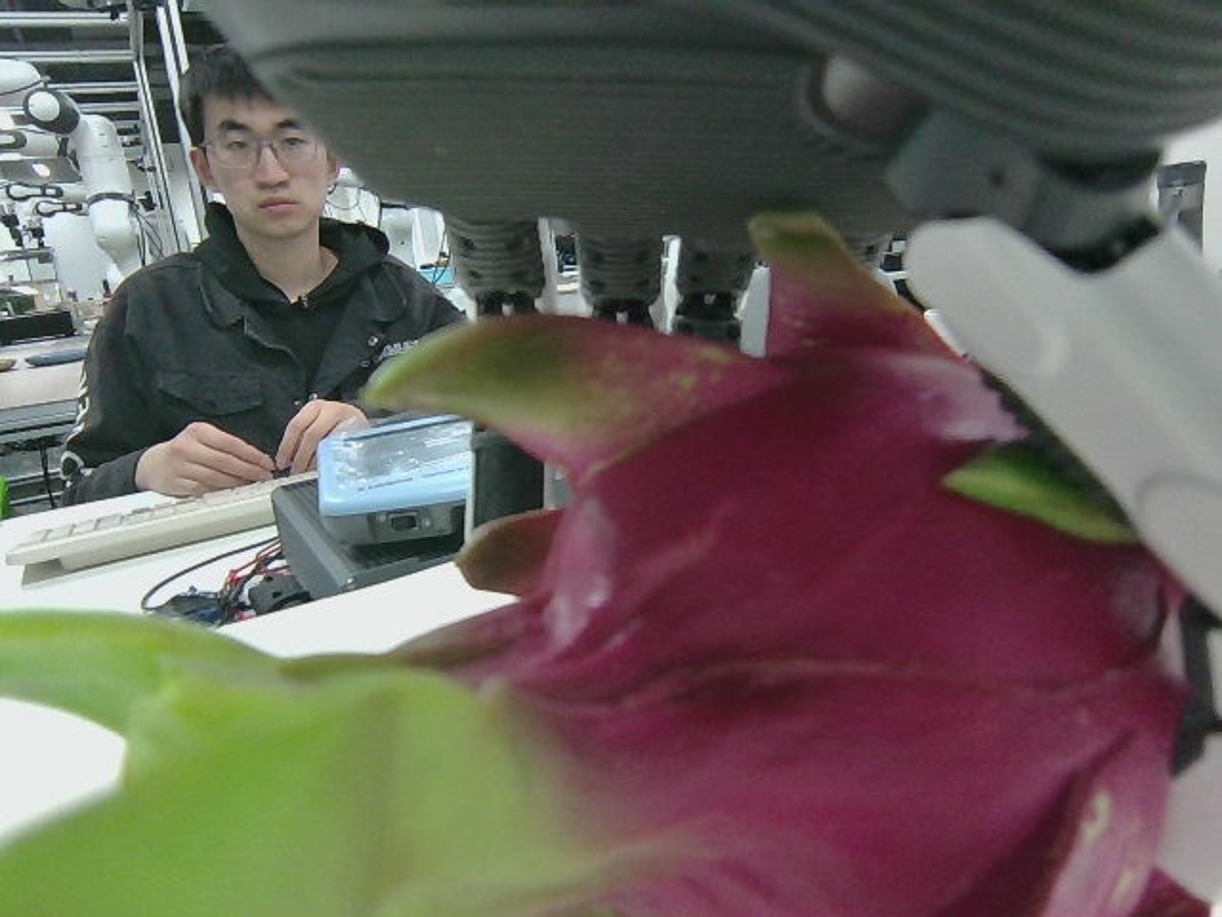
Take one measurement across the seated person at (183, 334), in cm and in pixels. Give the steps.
Actual size: about 50.6 cm
Opposite edges: (63, 455), (334, 184)
Size in pixels = sqrt((334 - 63)^2 + (455 - 184)^2) = 383 px
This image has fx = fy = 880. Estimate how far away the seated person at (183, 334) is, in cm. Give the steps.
Depth = focal length * actual size / size in pixels = 880 * 50.6 / 383 = 116.3 cm
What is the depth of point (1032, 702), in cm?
8.8
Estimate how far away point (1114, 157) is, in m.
0.07
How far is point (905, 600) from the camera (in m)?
0.09
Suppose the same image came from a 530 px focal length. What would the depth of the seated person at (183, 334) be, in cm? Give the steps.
Depth = focal length * actual size / size in pixels = 530 * 50.6 / 383 = 70.0 cm
